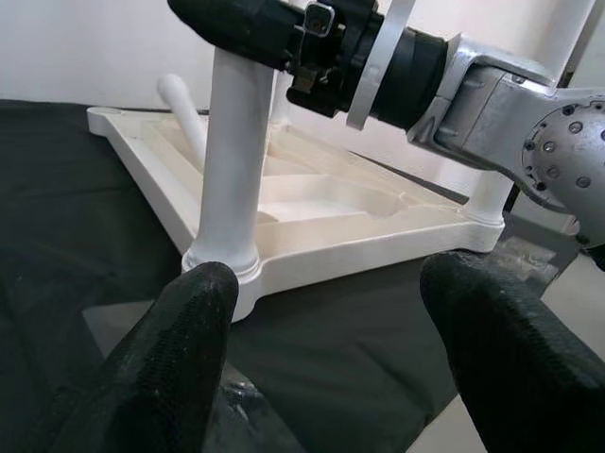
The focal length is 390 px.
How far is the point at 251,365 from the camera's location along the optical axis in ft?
0.788

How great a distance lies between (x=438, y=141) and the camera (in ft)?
0.670

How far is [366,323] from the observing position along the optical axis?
0.302m

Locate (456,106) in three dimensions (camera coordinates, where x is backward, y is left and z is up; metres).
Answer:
(-0.195, -0.076, 0.061)

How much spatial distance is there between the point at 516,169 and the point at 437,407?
0.152 metres

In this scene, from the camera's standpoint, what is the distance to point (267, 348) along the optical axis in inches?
10.05

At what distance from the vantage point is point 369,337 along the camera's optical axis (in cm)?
28.8

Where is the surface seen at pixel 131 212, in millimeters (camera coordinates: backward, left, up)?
(-387, 175, 14)

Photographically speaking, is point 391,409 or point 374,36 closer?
point 374,36

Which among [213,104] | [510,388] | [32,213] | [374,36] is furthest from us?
[32,213]

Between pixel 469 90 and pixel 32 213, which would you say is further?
pixel 32 213

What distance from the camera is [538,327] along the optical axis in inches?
2.58

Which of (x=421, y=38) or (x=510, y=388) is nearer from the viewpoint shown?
(x=510, y=388)

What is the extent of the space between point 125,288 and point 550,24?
1.438 ft

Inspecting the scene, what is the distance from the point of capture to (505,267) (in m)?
0.446

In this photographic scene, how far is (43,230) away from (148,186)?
0.322ft

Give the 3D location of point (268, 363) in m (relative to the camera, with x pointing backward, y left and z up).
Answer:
(-0.244, 0.023, -0.087)

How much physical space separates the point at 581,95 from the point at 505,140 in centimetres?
3.5

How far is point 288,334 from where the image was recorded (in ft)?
0.892

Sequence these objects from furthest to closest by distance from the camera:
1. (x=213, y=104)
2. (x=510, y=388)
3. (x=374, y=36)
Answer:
1. (x=213, y=104)
2. (x=374, y=36)
3. (x=510, y=388)

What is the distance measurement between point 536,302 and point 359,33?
155 mm

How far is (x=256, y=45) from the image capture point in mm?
192

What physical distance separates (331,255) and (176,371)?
0.881 feet
